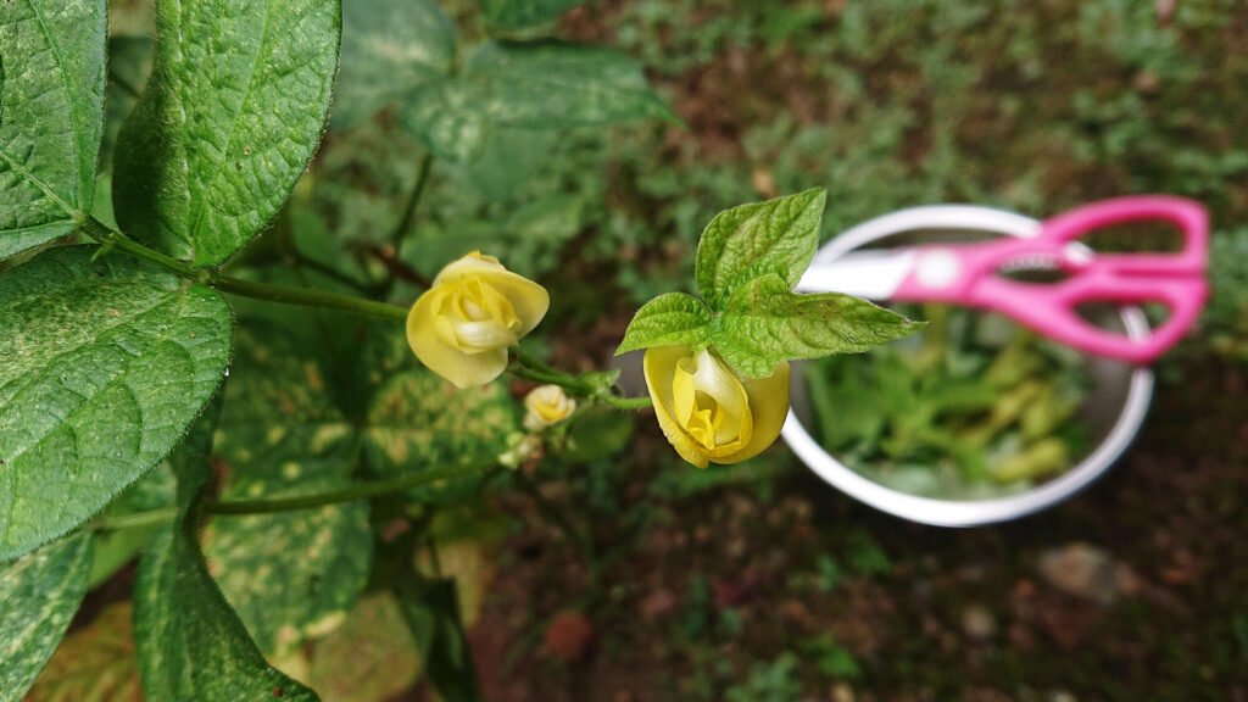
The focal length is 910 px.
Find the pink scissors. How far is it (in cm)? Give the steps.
Location: (1048, 251)
Edge pixels: (797, 285), (1202, 273)
Apparent size = √((1202 − 797)² + (285 − 273)²) = 405 px
Real size ≈ 15.2 cm
Distance from the camera = focal length × real size ÷ apparent size = 910 × 15.2 ÷ 405 = 34.2 cm
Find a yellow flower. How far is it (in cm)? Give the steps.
Location: (714, 405)
Edge pixels: (645, 377), (779, 432)
Apparent size = √((779 − 645)² + (432 − 377)²) = 145 px
Real size ≈ 2.1 cm
Distance from the camera = focal length × real size ÷ apparent size = 910 × 2.1 ÷ 145 = 13.2 cm
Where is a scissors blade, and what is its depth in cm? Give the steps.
Location: (861, 273)
Edge pixels: (797, 282), (914, 266)
Apparent size = √((914 − 797)² + (282 − 266)²) = 118 px
Real size ≈ 4.6 cm
Distance from the camera = focal length × real size ÷ apparent size = 910 × 4.6 ÷ 118 = 35.5 cm
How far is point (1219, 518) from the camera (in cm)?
36.4
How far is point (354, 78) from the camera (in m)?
0.222
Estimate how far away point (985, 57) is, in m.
0.425
